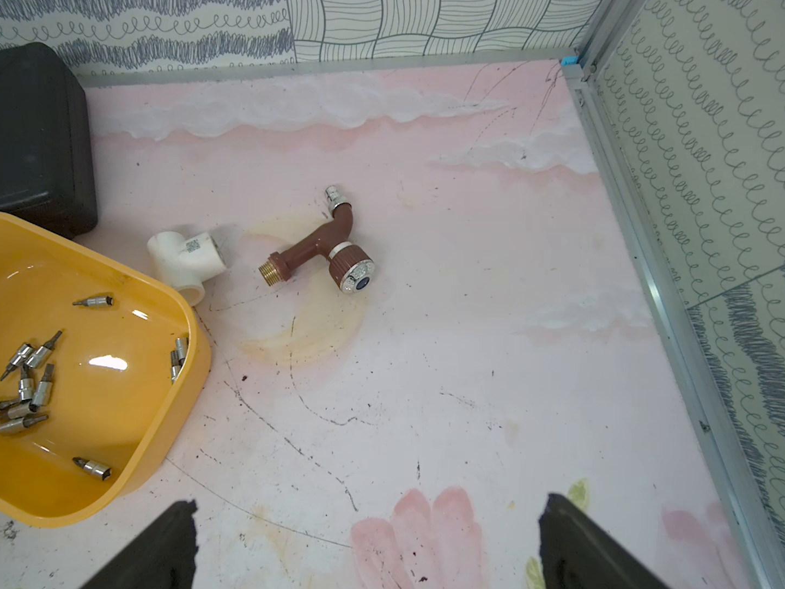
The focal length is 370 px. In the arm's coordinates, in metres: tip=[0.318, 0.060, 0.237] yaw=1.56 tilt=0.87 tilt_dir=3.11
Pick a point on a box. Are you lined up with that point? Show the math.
Box: pixel (97, 408)
Going straight down, the gripper lands at: (358, 489)
Error right in the picture ~ -0.224 m
Error up in the picture ~ 0.055 m
Picture right, in the arm's axes = (cos(yaw), sin(yaw)) = (cos(1.56), sin(1.56)) = (0.011, 1.000)
Picture up, in the arm's axes = (-sin(yaw), cos(yaw)) = (-1.000, 0.011)
Move = error right * picture right + error up * picture up = -0.224 * (0.011, 1.000) + 0.055 * (-1.000, 0.011) = (-0.057, -0.223) m
Goal = tip + move = (0.318, 0.060) + (-0.057, -0.223) = (0.261, -0.163) m
Distance to move = sqrt((-0.057)**2 + (-0.223)**2) = 0.230 m
Lined up (within 0.02 m)? 0.230 >= 0.02, so no
